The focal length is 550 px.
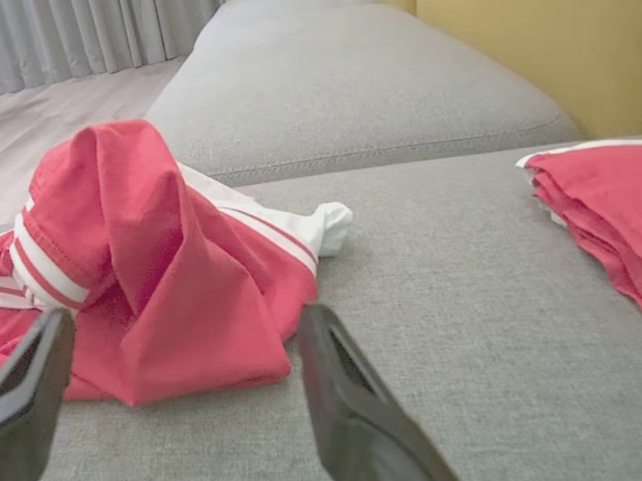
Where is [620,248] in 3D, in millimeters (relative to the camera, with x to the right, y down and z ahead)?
(131, 5, 286)

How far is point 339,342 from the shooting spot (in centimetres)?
9.8

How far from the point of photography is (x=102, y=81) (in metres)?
3.348

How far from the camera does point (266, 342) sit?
23.1 centimetres

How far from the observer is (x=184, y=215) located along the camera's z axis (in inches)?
7.90

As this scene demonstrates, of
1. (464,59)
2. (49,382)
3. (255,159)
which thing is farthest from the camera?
(464,59)

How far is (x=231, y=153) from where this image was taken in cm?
64.9

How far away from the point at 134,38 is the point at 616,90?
11.381 ft

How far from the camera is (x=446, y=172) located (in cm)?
44.8

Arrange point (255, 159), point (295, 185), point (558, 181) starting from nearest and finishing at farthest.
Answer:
1. point (558, 181)
2. point (295, 185)
3. point (255, 159)

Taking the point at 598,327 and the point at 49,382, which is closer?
the point at 49,382

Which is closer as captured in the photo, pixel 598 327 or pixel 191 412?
pixel 191 412

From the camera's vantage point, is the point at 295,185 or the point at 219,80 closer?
the point at 295,185

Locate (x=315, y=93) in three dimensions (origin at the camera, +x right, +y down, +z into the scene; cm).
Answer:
(-1.0, -18.6, 73.9)

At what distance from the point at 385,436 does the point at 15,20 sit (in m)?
4.174

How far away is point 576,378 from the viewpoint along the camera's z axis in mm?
239

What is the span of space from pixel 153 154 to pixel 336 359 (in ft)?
0.479

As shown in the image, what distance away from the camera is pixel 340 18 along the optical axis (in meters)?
1.302

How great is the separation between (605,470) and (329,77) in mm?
667

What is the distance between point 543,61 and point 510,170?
1.400 ft

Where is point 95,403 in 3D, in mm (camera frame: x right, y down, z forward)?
(-99, 73, 230)

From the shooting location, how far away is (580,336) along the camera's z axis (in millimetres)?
259

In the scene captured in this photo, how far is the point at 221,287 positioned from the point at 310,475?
0.079 meters
